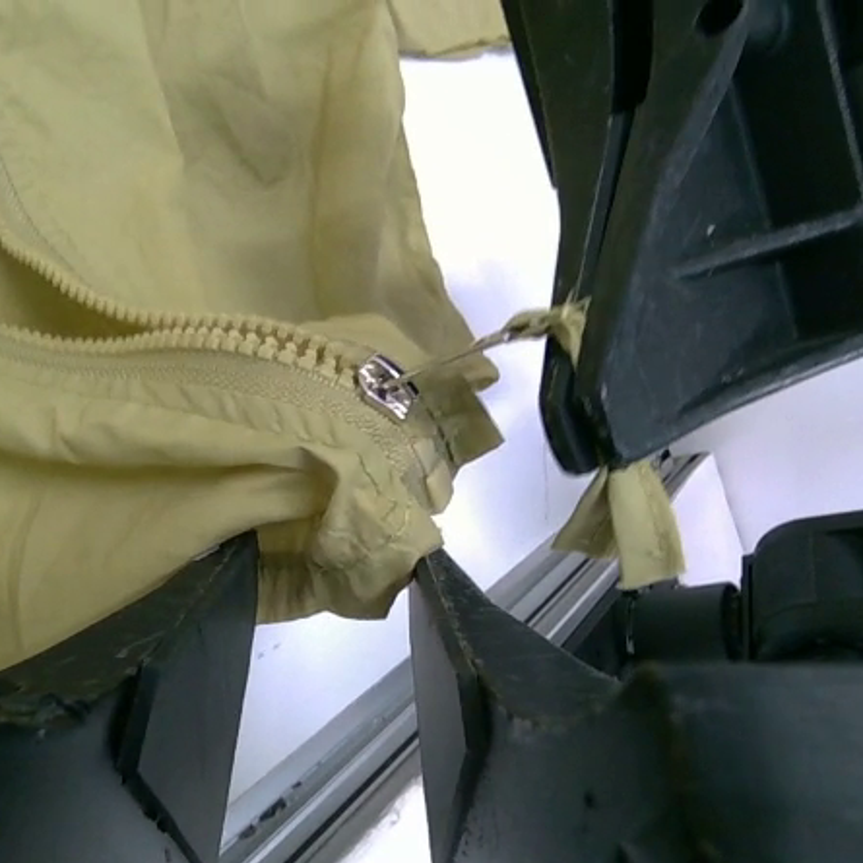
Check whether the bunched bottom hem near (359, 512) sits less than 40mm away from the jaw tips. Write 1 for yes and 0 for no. 1
